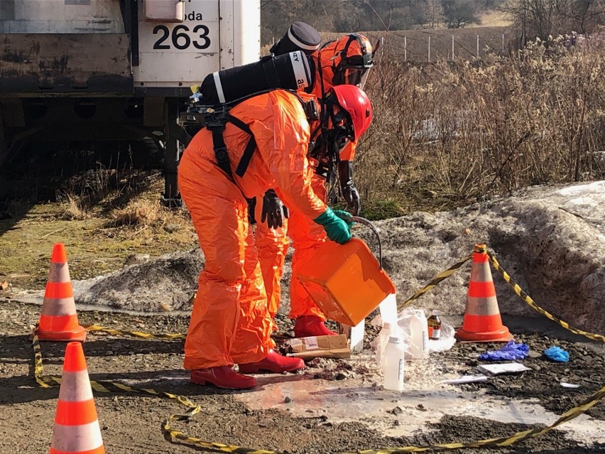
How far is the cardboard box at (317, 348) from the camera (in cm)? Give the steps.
Edge pixels: (284, 350), (349, 345)
Real span ~ 38.6 cm
Span in the image = sqrt((349 - 284)**2 + (350 - 345)**2) = 65 px
Focal length ~ 820 px
Depth = focal length * real span / span in the image = 820 * 38.6 / 65 = 487.0 cm
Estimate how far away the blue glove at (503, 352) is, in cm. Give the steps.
Edge pixels: (480, 355), (528, 353)
Real span ~ 29.5 cm
Span in the image = sqrt((528 - 480)**2 + (355 - 353)**2) = 48 px
Depth = focal length * real span / span in the image = 820 * 29.5 / 48 = 504.0 cm
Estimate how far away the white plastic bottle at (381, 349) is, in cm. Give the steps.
Edge pixels: (390, 323), (378, 366)
Real span ~ 26.0 cm
Span in the image = sqrt((390 - 378)**2 + (366 - 323)**2) = 45 px
Depth = focal length * real span / span in the image = 820 * 26.0 / 45 = 473.8 cm
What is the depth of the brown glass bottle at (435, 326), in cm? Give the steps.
Edge pixels: (434, 310), (434, 340)
Real span ~ 18.9 cm
Span in the image = 340 - 310 = 30 px
Depth = focal length * real span / span in the image = 820 * 18.9 / 30 = 516.6 cm
